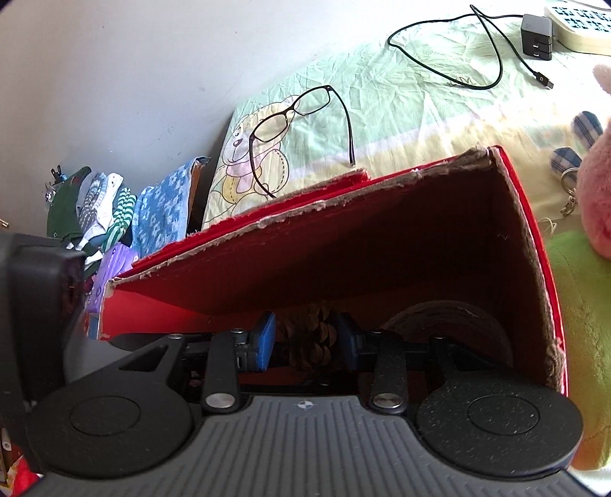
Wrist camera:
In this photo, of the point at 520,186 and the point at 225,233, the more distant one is the point at 225,233.
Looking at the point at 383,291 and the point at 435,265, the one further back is the point at 383,291.
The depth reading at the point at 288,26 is 37 cm.
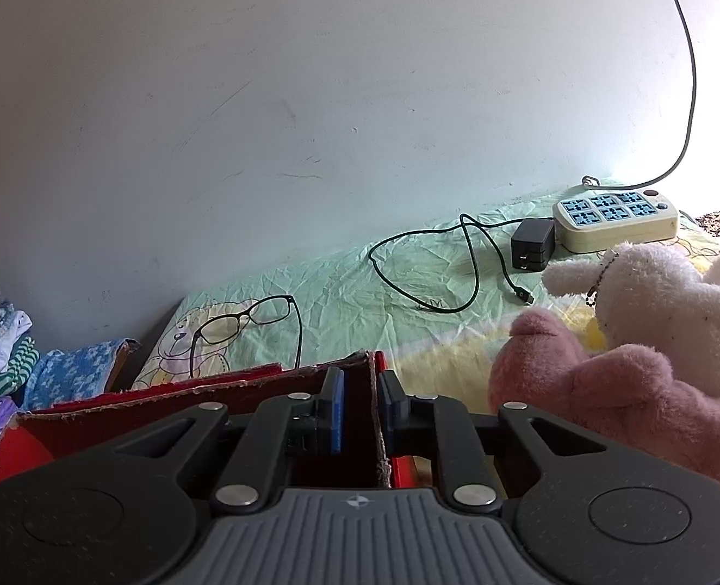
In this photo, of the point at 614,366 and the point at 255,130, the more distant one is the point at 255,130.
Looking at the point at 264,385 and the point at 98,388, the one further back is the point at 98,388.
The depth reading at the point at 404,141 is 55 cm.
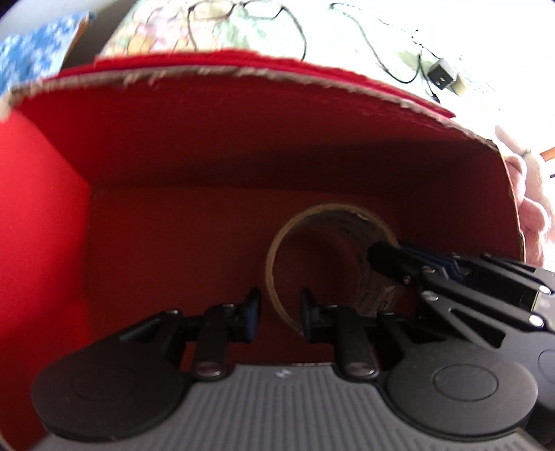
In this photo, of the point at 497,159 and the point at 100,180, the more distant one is the point at 100,180.
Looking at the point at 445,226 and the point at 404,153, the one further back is the point at 445,226.
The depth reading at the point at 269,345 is 19 cm.
